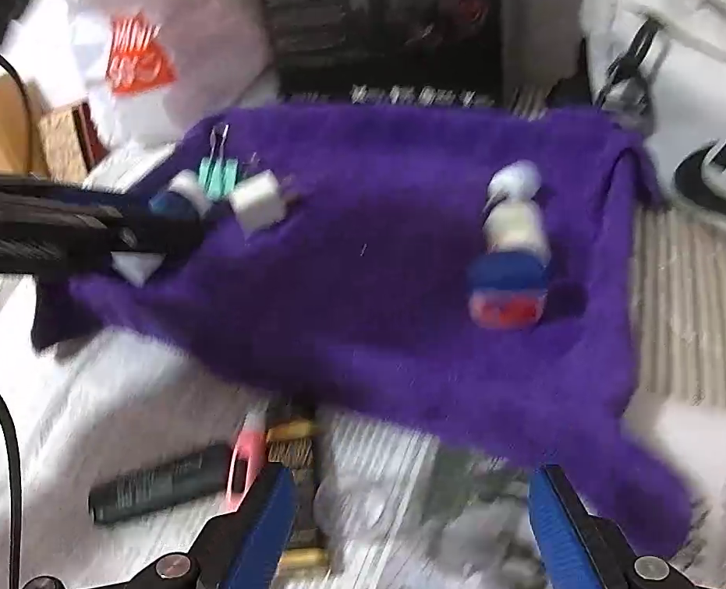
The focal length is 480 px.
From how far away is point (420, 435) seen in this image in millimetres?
191

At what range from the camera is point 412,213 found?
0.287m

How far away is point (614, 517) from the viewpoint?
0.137 m

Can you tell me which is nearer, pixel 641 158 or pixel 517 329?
pixel 517 329

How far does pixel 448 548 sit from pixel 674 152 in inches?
9.56

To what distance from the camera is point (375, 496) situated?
178 mm

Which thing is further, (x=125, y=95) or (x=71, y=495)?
(x=125, y=95)

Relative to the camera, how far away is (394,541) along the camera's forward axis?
16.3cm

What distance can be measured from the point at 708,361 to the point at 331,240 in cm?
21.7

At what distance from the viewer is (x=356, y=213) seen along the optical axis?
0.979ft

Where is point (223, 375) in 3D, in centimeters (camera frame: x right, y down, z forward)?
(-7.1, 4.0, 23.4)

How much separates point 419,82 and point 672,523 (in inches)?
14.18

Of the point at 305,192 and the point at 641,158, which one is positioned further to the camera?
the point at 305,192

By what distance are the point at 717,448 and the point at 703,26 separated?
22.2 cm

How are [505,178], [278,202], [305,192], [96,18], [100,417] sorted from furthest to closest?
[96,18] → [305,192] → [278,202] → [505,178] → [100,417]

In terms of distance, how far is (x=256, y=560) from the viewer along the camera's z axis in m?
0.082

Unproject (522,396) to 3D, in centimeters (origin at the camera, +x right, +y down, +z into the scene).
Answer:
(5.4, 3.4, 15.3)

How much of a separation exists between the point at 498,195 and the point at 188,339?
0.187 m

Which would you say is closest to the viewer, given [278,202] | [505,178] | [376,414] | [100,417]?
[376,414]

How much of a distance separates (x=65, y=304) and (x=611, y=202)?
13.01 inches

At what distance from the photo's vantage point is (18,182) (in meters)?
0.185

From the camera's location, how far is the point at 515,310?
0.666 feet

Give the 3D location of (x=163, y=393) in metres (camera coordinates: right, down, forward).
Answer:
(-0.107, 0.049, 0.236)
